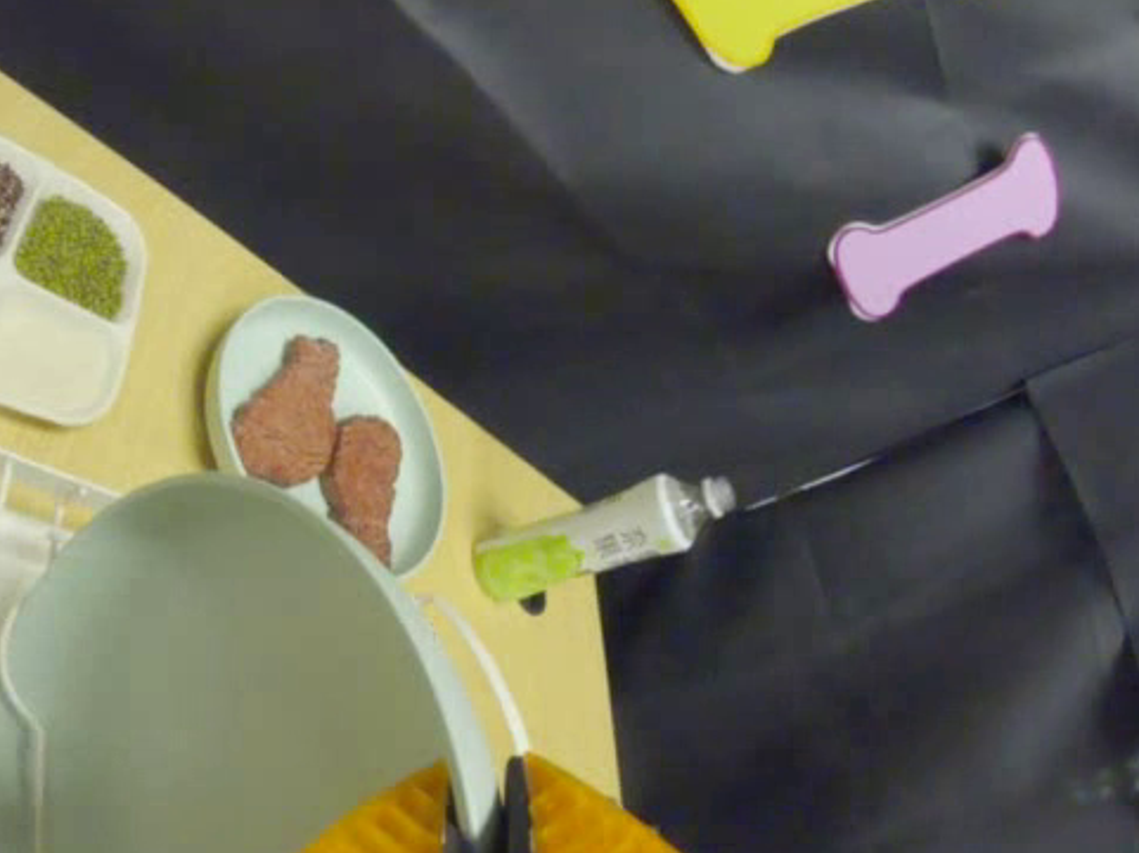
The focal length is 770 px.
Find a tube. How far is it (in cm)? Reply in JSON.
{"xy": [600, 534], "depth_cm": 53.9}
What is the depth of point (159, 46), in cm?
41.0
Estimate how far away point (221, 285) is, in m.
0.498
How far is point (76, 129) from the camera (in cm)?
41.7
